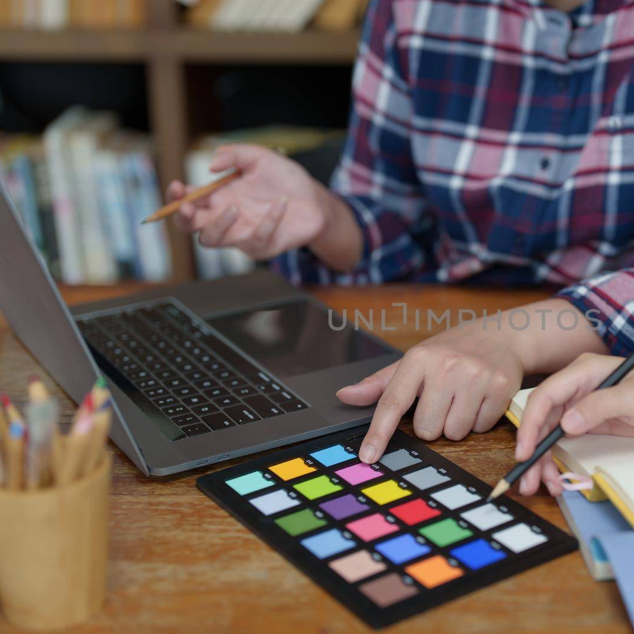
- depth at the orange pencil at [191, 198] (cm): 114
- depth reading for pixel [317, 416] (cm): 93
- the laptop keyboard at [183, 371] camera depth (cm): 101
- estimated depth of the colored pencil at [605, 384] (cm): 87
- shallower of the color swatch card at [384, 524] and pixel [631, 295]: color swatch card at [384, 524]
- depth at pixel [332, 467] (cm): 87
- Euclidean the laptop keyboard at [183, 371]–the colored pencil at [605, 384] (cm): 33
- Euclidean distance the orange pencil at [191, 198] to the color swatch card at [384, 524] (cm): 44
